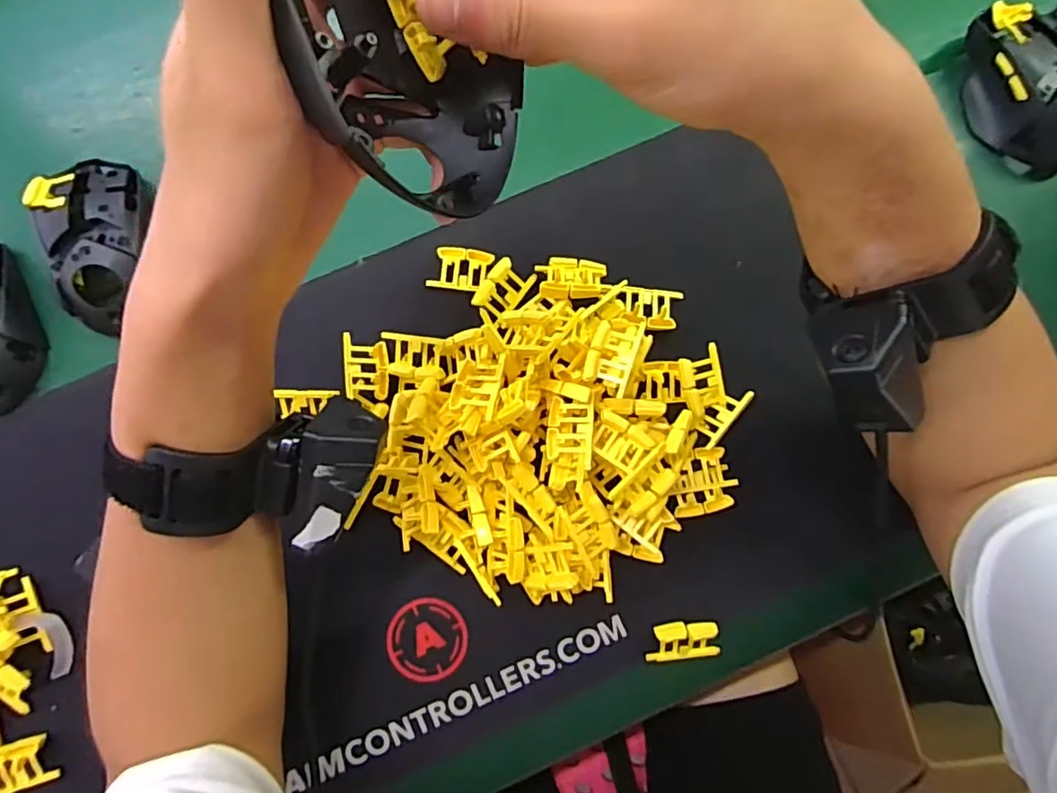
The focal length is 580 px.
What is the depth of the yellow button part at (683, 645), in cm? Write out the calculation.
Edges: (644, 656), (720, 647)
Actual size: about 4.5 cm
Apparent size = sqrt((720 - 644)^2 + (656 - 647)^2) = 77 px
Depth = focal length * actual size / apparent size = 580 * 4.5 / 77 = 33.9 cm
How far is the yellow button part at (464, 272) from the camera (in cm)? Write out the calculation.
Edges: (426, 286), (495, 255)
Actual size: about 4.8 cm
Apparent size = sqrt((495 - 426)^2 + (286 - 255)^2) = 76 px
Depth = focal length * actual size / apparent size = 580 * 4.8 / 76 = 36.6 cm
